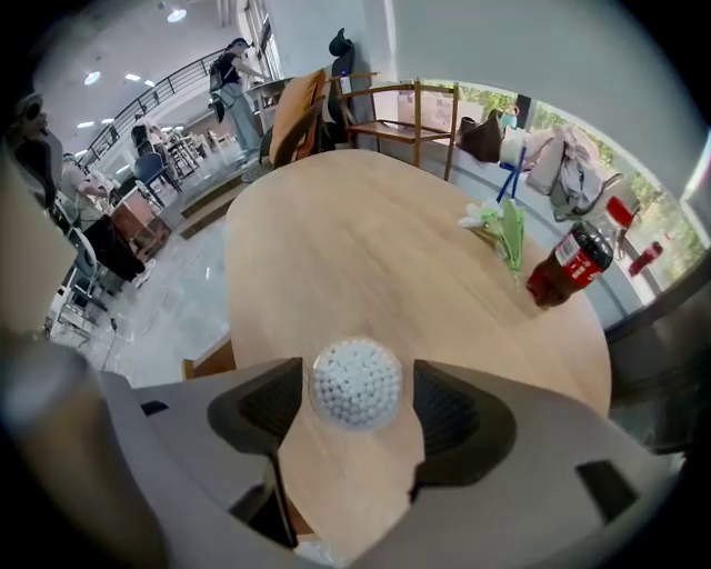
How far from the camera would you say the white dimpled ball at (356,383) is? 8.8 cm
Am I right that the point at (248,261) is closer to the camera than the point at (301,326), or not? Nope
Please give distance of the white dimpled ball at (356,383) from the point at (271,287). 19.5 cm
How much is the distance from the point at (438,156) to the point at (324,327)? 109.1 cm
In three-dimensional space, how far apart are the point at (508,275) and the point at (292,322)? 30.4 cm
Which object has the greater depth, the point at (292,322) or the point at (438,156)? The point at (438,156)
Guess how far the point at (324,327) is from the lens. 19.0 cm
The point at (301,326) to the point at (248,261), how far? 17.0 cm
